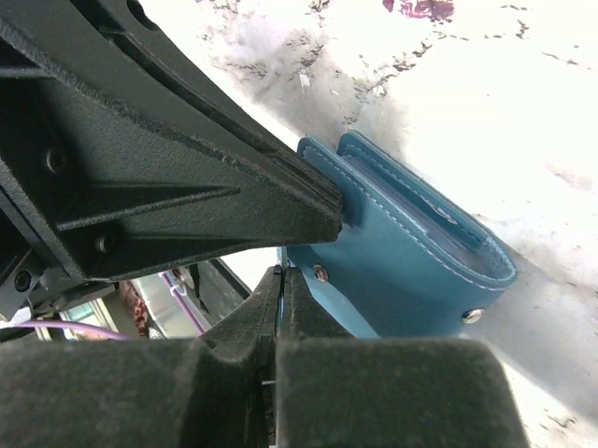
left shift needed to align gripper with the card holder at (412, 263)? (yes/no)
No.
